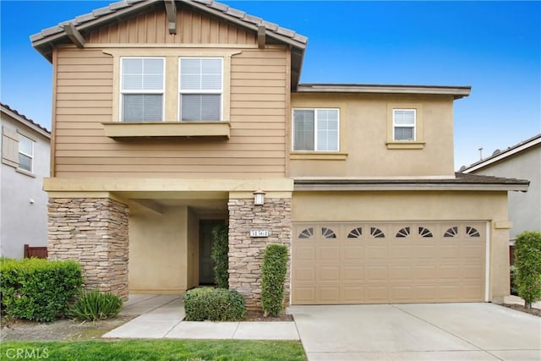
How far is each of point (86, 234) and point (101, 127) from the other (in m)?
2.41

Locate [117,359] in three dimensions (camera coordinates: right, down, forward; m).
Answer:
(-2.08, 2.43, 5.56)

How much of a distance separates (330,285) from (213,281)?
5.75 meters

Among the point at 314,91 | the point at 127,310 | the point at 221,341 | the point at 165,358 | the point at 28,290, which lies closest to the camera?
the point at 165,358

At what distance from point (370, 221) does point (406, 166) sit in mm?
2446

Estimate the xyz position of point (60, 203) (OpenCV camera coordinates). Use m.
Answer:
(-4.65, 0.50, 9.05)

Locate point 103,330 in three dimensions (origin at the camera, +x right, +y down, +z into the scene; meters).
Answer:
(-3.05, 2.74, 7.49)

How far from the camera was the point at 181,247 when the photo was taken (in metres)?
12.6

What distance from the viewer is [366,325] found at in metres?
7.82

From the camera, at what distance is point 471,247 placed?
10562 millimetres

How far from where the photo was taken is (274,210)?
9203 mm

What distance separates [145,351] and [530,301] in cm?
875

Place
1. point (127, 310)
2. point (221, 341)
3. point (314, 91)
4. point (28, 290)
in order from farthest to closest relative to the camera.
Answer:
point (314, 91), point (127, 310), point (28, 290), point (221, 341)

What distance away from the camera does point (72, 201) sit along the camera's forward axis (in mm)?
9070

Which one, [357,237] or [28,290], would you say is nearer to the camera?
[28,290]

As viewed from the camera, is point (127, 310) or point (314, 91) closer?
point (127, 310)

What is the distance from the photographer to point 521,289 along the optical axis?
31.8 feet

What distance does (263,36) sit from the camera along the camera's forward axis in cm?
905

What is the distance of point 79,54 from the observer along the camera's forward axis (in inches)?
367

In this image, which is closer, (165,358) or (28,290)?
(165,358)

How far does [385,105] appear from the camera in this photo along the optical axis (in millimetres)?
12055

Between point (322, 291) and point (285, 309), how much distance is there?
5.05ft

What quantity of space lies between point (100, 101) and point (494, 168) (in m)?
14.9
